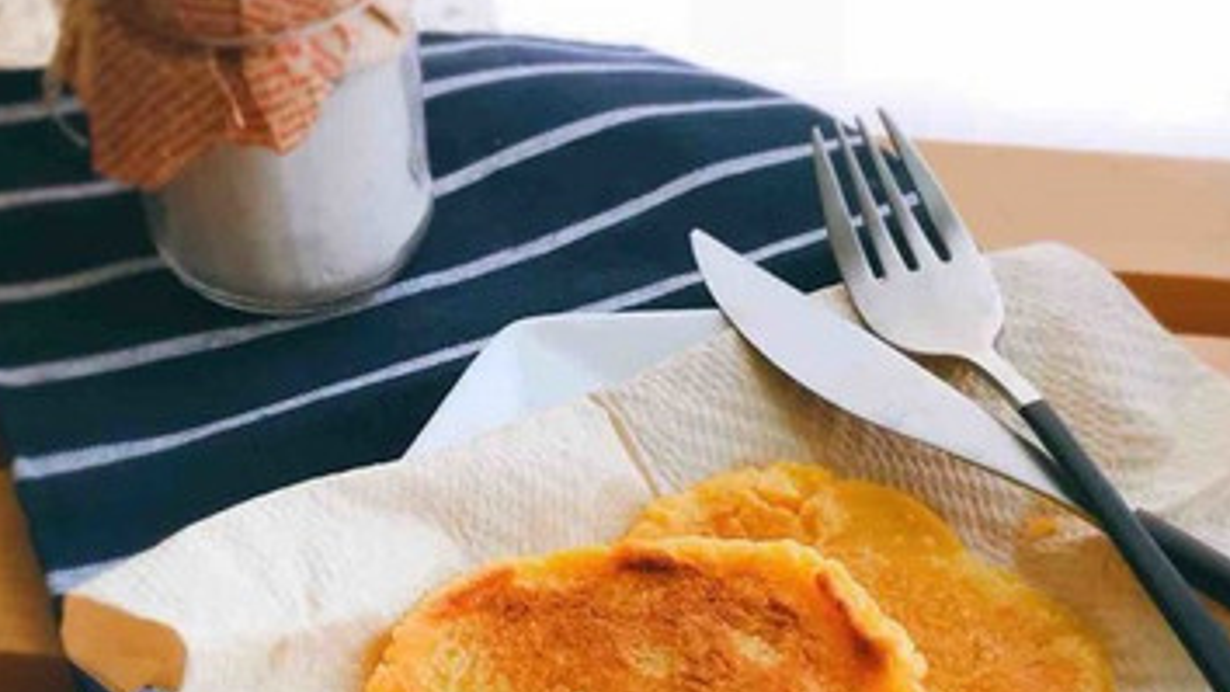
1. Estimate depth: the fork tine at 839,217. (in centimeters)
About 56.7 centimeters.
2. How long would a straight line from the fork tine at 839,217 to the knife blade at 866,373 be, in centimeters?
About 4.8 centimeters.
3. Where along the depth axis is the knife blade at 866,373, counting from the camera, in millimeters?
About 534 millimeters.
